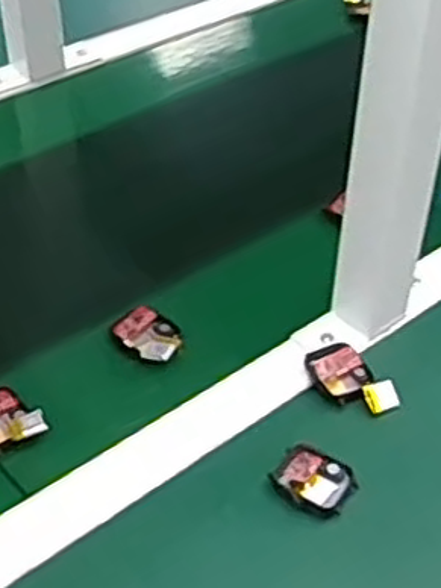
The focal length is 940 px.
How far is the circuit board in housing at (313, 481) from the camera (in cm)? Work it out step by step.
Opposite edges: (282, 458), (345, 504)
Physical size ~ 4.6 cm
Apparent size = sqrt((345 - 282)**2 + (504 - 458)**2) = 78 px
Depth = focal length * physical size / apparent size = 940 * 4.6 / 78 = 55.4 cm
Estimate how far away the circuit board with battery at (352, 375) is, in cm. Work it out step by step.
Opposite edges: (314, 351), (386, 412)
Physical size ~ 6.3 cm
Apparent size = sqrt((386 - 314)**2 + (412 - 351)**2) = 94 px
Depth = focal length * physical size / apparent size = 940 * 6.3 / 94 = 63.0 cm
